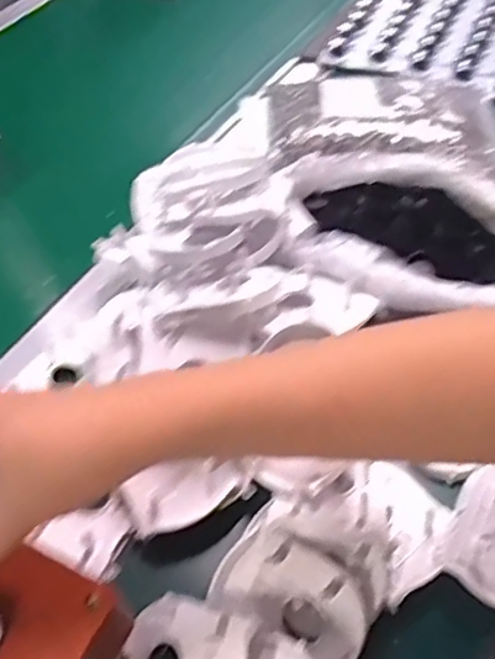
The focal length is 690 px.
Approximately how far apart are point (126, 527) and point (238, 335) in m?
0.133

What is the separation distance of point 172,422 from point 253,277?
0.547 ft

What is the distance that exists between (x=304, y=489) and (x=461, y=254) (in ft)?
0.775

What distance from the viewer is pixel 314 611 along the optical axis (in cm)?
37.4

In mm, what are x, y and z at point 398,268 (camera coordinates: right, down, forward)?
(98, -40, 449)

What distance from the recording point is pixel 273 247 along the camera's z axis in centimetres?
47.5

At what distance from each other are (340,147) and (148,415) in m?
0.373

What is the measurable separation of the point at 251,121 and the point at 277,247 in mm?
254

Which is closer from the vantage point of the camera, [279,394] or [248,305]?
[279,394]

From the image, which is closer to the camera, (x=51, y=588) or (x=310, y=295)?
(x=51, y=588)

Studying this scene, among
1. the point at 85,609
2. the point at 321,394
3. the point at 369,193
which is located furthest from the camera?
the point at 369,193

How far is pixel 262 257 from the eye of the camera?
1.557 ft

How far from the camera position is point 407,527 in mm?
409

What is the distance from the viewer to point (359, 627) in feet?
1.178

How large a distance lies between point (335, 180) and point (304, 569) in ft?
0.939

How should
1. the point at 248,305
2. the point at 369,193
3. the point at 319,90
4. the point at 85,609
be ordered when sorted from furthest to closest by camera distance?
the point at 319,90, the point at 369,193, the point at 248,305, the point at 85,609

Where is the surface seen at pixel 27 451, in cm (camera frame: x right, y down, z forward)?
(-9.0, 5.0, 28.9)

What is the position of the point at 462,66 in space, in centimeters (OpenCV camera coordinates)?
(22.1, -27.0, 70.0)

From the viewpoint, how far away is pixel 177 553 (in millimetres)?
429

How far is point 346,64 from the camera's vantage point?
75.0 cm

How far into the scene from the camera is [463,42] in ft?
2.429

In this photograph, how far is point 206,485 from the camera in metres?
0.421
